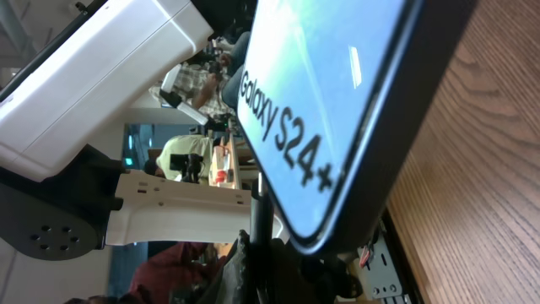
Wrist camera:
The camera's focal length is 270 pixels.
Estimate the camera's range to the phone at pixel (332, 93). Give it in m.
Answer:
0.041m
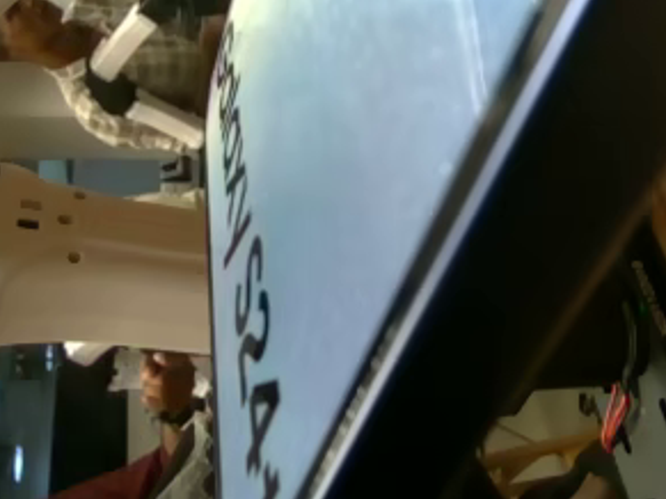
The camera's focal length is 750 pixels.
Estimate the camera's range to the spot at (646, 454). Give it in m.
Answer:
0.403m
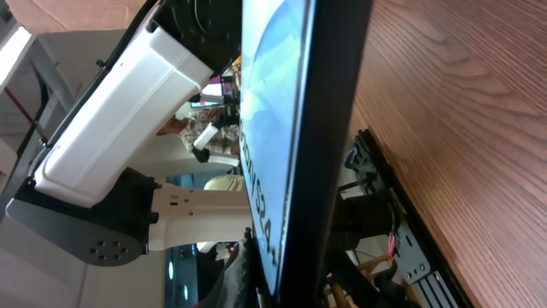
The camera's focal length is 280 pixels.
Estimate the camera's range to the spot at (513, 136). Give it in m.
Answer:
0.257m
